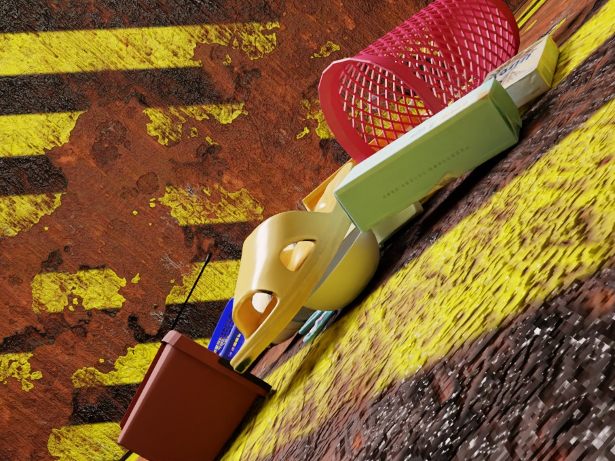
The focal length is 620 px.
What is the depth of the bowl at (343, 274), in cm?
62.7
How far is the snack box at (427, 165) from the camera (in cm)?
57.2
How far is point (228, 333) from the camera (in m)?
0.955
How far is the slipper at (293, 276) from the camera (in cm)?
63.0
